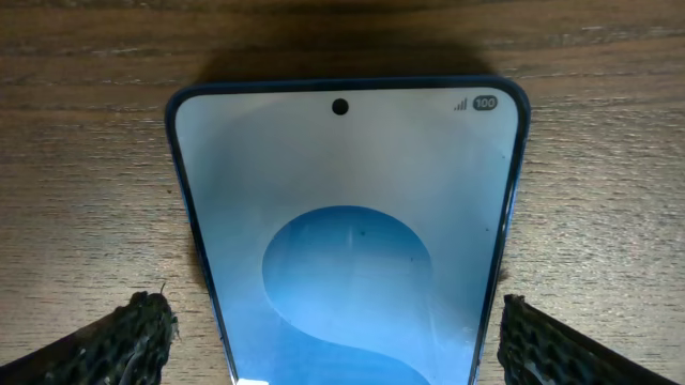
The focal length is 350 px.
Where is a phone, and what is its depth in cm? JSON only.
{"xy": [348, 175], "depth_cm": 7.9}
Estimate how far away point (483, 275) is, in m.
0.089
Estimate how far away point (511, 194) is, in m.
0.079
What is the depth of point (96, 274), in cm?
10.6
